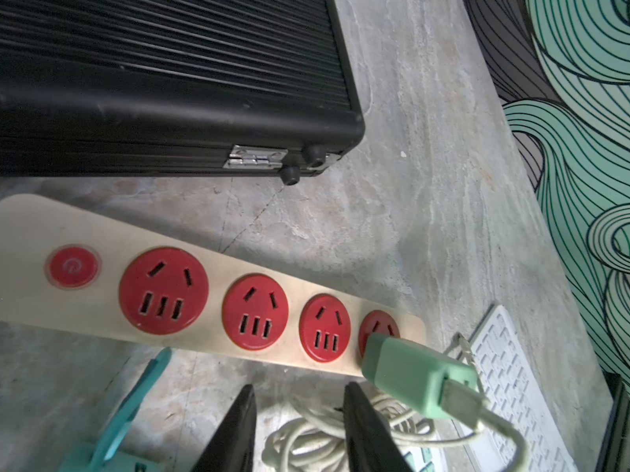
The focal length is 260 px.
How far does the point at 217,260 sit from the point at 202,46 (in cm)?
9.3

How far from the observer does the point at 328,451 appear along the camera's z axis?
0.132 meters

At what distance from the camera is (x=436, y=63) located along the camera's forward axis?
1.247 feet

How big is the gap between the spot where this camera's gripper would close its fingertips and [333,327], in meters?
0.068

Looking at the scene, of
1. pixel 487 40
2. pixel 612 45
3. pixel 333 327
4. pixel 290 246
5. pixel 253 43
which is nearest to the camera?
pixel 253 43

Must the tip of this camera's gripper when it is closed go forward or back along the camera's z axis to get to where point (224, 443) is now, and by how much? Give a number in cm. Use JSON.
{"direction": "back", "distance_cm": 2.9}

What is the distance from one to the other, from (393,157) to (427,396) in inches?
8.46

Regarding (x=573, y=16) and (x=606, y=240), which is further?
(x=606, y=240)

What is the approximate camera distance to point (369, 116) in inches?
10.85

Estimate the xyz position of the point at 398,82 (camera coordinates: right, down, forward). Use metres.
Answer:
(0.097, -0.169, 0.319)

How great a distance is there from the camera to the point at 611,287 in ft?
1.604

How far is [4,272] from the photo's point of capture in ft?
0.299

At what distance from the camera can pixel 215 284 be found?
0.428 feet

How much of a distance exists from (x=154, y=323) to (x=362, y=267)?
0.158 meters

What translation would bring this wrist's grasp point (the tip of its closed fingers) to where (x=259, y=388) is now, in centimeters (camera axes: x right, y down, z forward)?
(-2.9, 3.5, 6.5)

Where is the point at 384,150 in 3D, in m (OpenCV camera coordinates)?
(0.070, -0.082, 0.277)

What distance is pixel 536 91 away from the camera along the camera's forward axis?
49.3cm

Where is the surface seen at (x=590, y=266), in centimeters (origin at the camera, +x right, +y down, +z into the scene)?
(49.1, 5.1, 50.2)

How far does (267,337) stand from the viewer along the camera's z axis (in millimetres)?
138

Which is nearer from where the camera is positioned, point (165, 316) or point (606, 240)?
point (165, 316)

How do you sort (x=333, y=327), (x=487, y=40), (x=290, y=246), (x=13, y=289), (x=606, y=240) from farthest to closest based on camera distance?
(x=487, y=40) > (x=606, y=240) > (x=290, y=246) > (x=333, y=327) > (x=13, y=289)

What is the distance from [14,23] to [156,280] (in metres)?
0.094

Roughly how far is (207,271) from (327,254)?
0.101 metres

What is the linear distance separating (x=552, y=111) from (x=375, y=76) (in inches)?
15.52

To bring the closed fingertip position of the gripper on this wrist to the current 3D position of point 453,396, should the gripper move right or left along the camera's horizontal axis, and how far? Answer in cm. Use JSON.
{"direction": "right", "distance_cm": 6.9}

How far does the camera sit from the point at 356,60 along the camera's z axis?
0.283m
